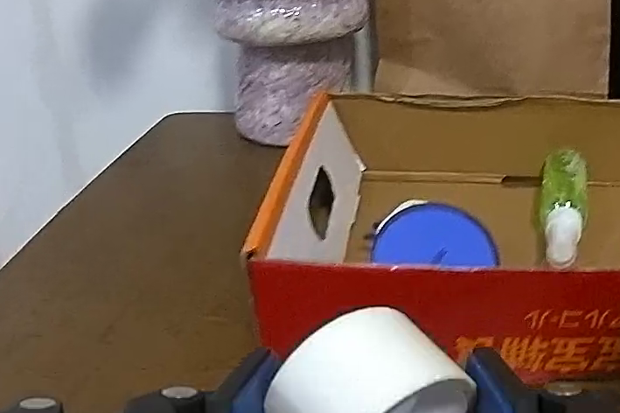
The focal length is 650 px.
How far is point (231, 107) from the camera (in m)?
0.67
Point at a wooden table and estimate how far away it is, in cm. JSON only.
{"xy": [99, 283], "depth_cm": 37.2}
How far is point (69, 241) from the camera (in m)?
0.42
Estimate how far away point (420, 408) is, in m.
0.14
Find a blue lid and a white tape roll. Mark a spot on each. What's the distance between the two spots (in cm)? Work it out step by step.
Blue lid: pixel (434, 234), depth ≈ 34.0 cm
White tape roll: pixel (367, 405), depth ≈ 12.0 cm
Offset across the image ≈ 3.9 cm
Depth offset = 34.0 − 12.0 = 22.0 cm
Straight-line distance = √(offset across the image² + depth offset²) = √(3.9² + 22.0²) = 22.3 cm
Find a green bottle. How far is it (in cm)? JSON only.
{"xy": [563, 188], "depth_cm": 41.7}
